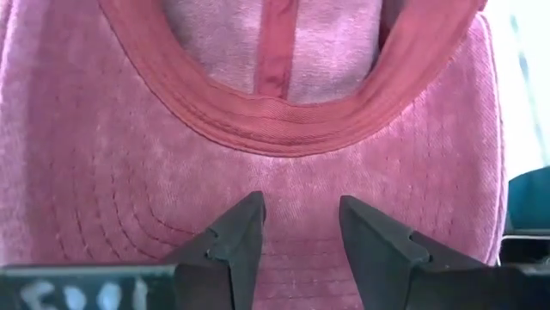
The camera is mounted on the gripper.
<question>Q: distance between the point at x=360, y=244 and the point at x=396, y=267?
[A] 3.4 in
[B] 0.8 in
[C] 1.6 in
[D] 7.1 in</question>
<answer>[B] 0.8 in</answer>
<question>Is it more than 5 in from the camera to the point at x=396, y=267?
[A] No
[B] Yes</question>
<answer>[A] No</answer>
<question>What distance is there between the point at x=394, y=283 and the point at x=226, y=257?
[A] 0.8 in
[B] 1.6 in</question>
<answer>[B] 1.6 in</answer>
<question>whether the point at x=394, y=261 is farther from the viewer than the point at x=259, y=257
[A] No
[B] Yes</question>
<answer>[A] No</answer>
